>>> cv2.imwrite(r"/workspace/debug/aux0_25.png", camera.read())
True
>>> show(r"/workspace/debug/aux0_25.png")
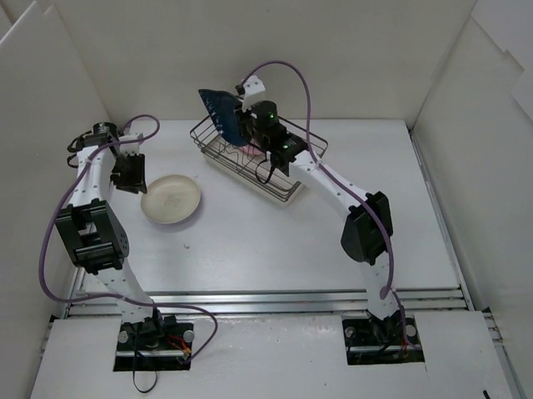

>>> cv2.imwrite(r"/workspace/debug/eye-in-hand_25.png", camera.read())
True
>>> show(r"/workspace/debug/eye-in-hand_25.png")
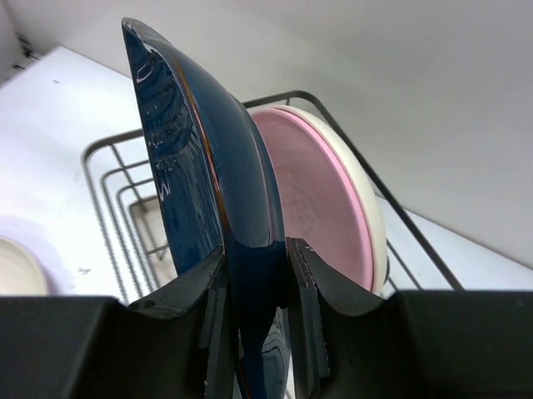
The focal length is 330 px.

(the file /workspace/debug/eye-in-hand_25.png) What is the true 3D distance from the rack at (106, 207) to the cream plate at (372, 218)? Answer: 33.5cm
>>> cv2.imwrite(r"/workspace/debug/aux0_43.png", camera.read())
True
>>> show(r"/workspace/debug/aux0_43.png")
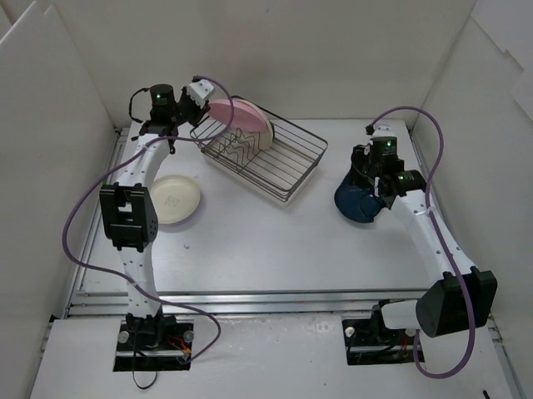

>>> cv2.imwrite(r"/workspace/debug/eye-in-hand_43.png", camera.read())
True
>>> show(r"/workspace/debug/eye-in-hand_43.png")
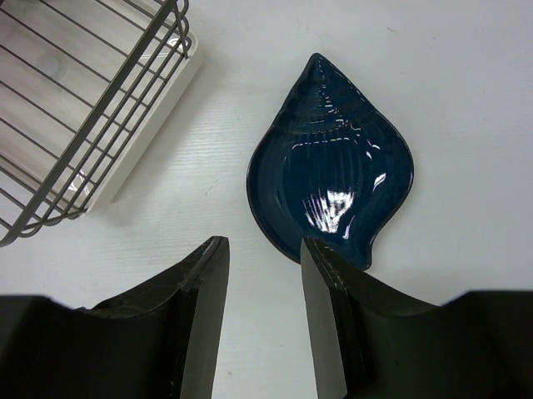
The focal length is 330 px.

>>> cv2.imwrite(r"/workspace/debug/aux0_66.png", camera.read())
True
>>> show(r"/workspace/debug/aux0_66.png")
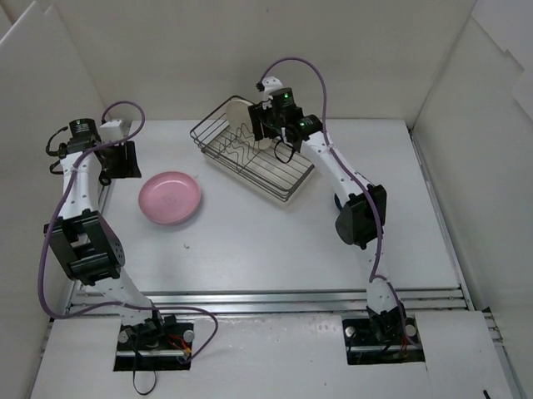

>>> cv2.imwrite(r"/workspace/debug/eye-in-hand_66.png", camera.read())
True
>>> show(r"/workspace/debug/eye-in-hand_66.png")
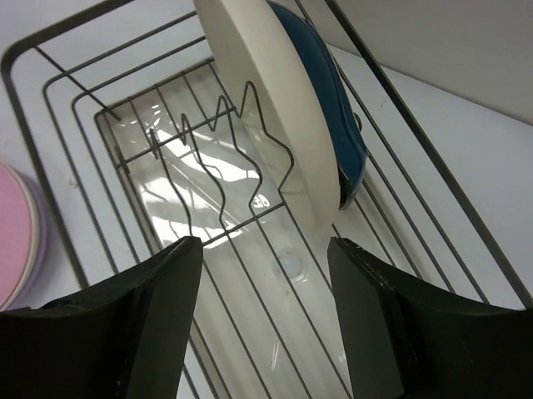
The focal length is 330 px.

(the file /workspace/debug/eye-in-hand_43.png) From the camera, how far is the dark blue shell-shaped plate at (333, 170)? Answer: 32.6cm
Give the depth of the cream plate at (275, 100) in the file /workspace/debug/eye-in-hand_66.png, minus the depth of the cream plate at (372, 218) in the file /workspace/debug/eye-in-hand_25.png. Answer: -6.7cm
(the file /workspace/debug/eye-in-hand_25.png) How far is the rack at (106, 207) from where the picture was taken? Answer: 41.1cm
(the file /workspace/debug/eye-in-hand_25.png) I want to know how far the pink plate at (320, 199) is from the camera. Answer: 26.0cm
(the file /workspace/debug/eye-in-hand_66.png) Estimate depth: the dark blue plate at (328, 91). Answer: 20.1cm
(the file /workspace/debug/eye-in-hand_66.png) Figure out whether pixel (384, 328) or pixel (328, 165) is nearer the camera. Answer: Pixel (384, 328)
